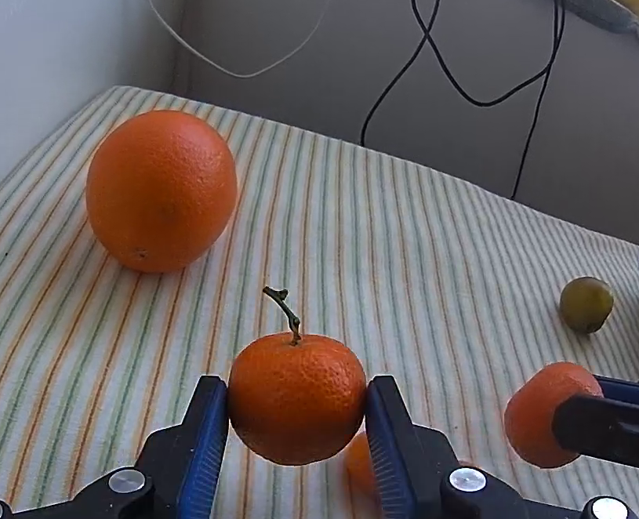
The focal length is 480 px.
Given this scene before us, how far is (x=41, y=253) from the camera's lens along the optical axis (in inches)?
7.25

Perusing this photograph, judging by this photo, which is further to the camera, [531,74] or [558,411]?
[531,74]

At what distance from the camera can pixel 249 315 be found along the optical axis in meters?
0.197

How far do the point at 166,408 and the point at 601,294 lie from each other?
0.778 feet

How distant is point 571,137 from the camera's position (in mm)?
516

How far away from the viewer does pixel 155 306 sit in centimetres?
18.5

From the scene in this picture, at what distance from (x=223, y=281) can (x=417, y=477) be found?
14.3 centimetres

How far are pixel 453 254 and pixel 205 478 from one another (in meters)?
0.212

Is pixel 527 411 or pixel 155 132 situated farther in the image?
pixel 155 132

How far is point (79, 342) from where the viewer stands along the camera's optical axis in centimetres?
16.1

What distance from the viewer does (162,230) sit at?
174mm

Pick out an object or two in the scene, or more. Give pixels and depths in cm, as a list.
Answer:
- large orange [161, 189]: 16.9 cm
- striped cloth [55, 372]: 14.8 cm
- stemmed mandarin [296, 398]: 10.9 cm

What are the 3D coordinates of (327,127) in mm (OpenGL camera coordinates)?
(9, 147, -523)

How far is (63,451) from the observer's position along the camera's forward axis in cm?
12.9

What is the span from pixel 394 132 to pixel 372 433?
46.3cm

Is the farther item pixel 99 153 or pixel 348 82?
pixel 348 82

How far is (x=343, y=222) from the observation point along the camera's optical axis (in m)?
0.262

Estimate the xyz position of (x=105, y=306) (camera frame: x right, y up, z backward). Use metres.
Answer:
(-0.084, -0.019, -0.177)
